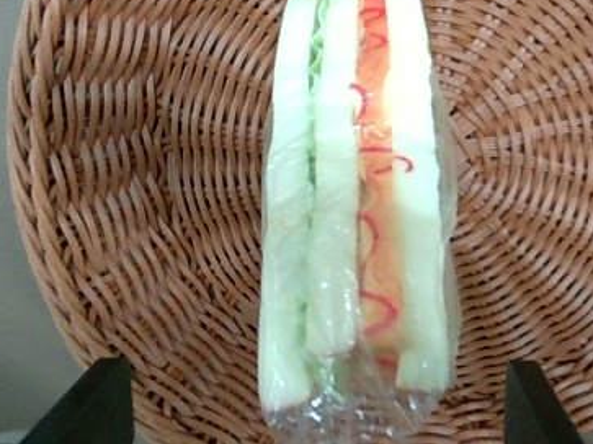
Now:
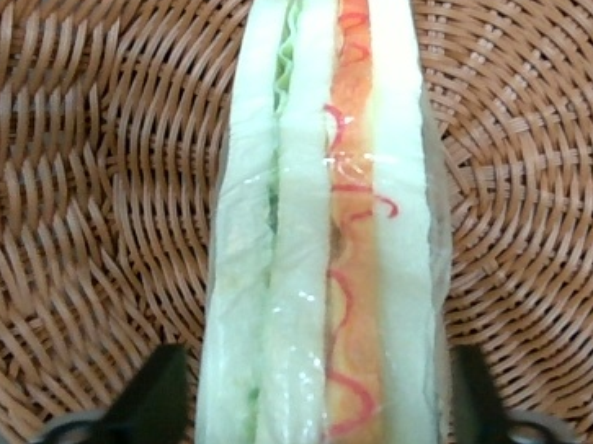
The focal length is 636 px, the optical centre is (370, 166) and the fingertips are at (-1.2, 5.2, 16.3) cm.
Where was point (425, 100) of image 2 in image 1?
[434, 79]
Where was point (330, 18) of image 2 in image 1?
[353, 13]
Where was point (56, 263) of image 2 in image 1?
[122, 228]
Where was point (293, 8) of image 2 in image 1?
[321, 5]
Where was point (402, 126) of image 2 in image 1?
[415, 99]
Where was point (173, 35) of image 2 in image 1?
[218, 30]
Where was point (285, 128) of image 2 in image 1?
[318, 103]
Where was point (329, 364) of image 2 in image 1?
[362, 284]
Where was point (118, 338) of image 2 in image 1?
[175, 293]
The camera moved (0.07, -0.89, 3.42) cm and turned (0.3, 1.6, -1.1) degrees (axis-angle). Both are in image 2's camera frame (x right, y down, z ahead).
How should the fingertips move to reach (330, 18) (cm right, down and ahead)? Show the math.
Match in image 1: (353, 13)
Lens distortion: small
Corrected for the turn = (353, 13) rotated by (-0.3, -1.6, 1.1) degrees = (338, 16)
Parallax in x = 338 − 330 = 8 px, too small to triangulate
Depth by eye ≈ 17.4 cm
Right of the camera = (x − centre x) × depth ÷ focal length = (330 − 370) × 17.4 ÷ 636 = -1.1 cm
Down from the camera = (y − centre y) × depth ÷ focal length = (18 − 166) × 17.4 ÷ 636 = -4.0 cm
Offset = (right, down, depth) − fingertips = (-1.1, -4.0, 17.4) − (-1.2, 5.2, 16.3) = (0.1, -9.2, 1.1) cm
Between the fingers? no
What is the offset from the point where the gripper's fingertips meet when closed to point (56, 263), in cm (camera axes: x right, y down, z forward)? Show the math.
Match in image 1: (122, 228)
Lens distortion: small
Corrected for the turn = (122, 228) rotated by (-0.3, -1.6, 1.1) degrees = (100, 227)
Parallax in x = 100 − 56 = 44 px
Pixels from centre = 100 − 370 = -270 px
Depth = (focal length × move right − pixels from centre × move ahead) ÷ parallax = (636 × 0.07 − (-270) × 3.42) ÷ 44 = (44.52 − (-923.4)) ÷ 44 = 967.92 ÷ 44 = 22.0 cm
Right of the camera = (x − centre x) × depth ÷ focal length = (56 − 370) × 22.0 ÷ 636 = -10.9 cm
Down from the camera = (y − centre y) × depth ÷ focal length = (263 − 166) × 22.0 ÷ 636 = 3.4 cm
Offset = (right, down, depth) − fingertips = (-10.9, 3.4, 22.0) − (-1.2, 5.2, 16.3) = (-9.7, -1.8, 5.7) cm
Between the fingers? no
